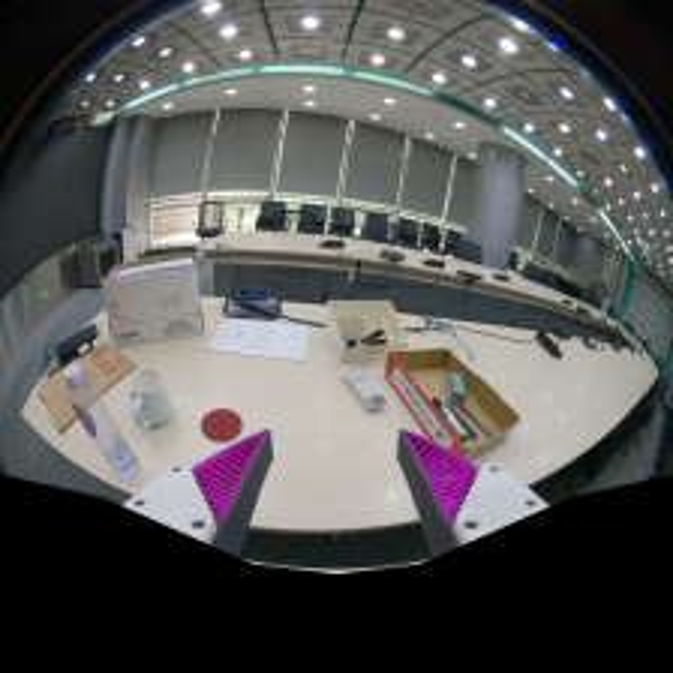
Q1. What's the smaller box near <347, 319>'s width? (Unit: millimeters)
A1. 238 mm

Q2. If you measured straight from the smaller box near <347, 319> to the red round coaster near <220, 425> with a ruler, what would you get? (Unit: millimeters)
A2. 475 mm

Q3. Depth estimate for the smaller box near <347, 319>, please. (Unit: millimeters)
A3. 796 mm

